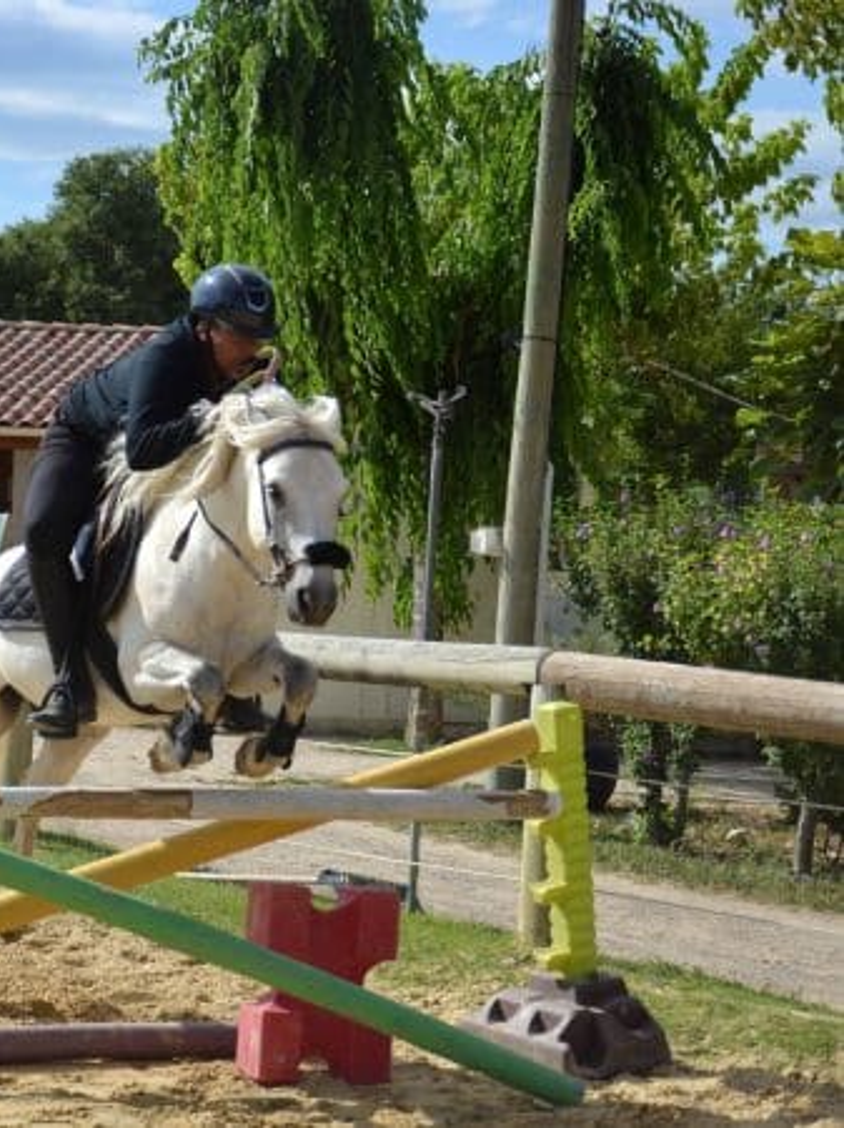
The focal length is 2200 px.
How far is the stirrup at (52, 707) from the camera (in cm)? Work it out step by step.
Edge pixels: (55, 682), (55, 739)
Actual size ~ 17.1 cm
Size in pixels = 739 - 682 = 57 px
Depth = focal length * actual size / size in pixels = 2200 * 17.1 / 57 = 660.0 cm
